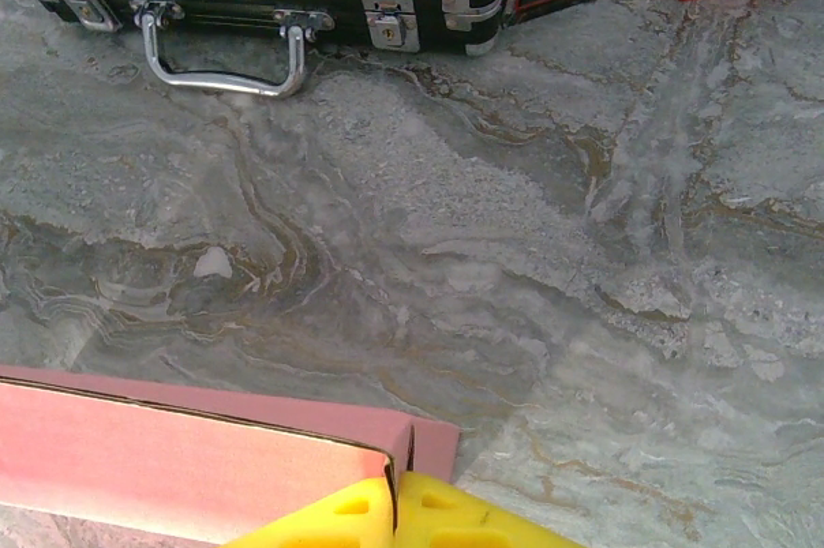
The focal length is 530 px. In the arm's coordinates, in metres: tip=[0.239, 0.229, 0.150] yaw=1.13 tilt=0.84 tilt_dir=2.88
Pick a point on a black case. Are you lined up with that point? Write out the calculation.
Black case: at (224, 2)
Spot straight below the gripper: (462, 511)
Offset right in the picture ≈ -0.108 m
Offset up in the picture ≈ 0.265 m
Picture right, in the arm's axes = (cos(yaw), sin(yaw)) = (cos(1.13), sin(1.13)) = (0.427, 0.904)
Picture up, in the arm's axes = (-sin(yaw), cos(yaw)) = (-0.904, 0.427)
Move = offset right * picture right + offset up * picture up = -0.108 * (0.427, 0.904) + 0.265 * (-0.904, 0.427) = (-0.286, 0.016) m
New position = tip + move = (0.239, 0.229) + (-0.286, 0.016) = (-0.047, 0.245) m
Distance to move = sqrt((-0.286)^2 + 0.016^2) = 0.286 m
Lined up (within 0.02 m)? 0.286 >= 0.02, so no
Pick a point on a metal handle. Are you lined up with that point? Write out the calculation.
Metal handle: at (217, 75)
Spot straight below the gripper: (462, 511)
Offset right in the picture ≈ -0.123 m
Offset up in the picture ≈ 0.237 m
Picture right, in the arm's axes = (cos(yaw), sin(yaw)) = (cos(1.13), sin(1.13)) = (0.427, 0.904)
Picture up, in the arm's axes = (-sin(yaw), cos(yaw)) = (-0.904, 0.427)
Move = offset right * picture right + offset up * picture up = -0.123 * (0.427, 0.904) + 0.237 * (-0.904, 0.427) = (-0.267, -0.010) m
New position = tip + move = (0.239, 0.229) + (-0.267, -0.010) = (-0.028, 0.219) m
Distance to move = sqrt((-0.267)^2 + (-0.010)^2) = 0.267 m
Lined up (within 0.02 m)? 0.267 >= 0.02, so no
